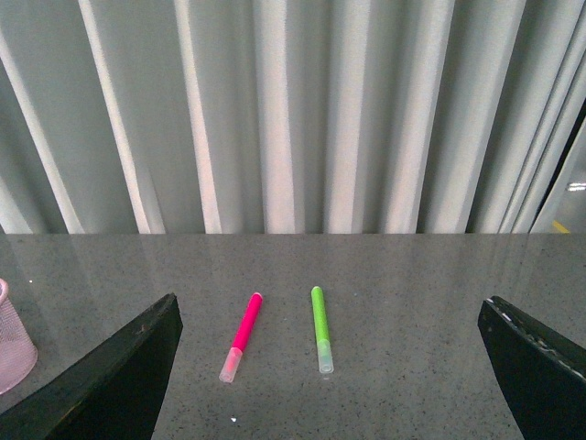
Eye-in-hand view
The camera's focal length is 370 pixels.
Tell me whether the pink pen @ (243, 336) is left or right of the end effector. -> left
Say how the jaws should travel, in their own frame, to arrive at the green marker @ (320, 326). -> 0.025 m to the right / 0.263 m down / 0.249 m forward
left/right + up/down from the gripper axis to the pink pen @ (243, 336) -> 0.069 m to the left / 0.263 m down
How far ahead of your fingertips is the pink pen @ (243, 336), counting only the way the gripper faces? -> around 0.232 m
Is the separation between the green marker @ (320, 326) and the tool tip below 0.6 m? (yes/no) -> yes
